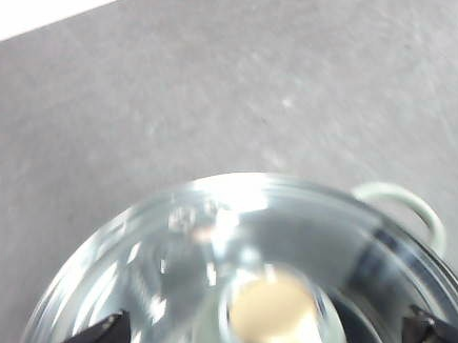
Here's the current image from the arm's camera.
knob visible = yes
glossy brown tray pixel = can't see any glossy brown tray
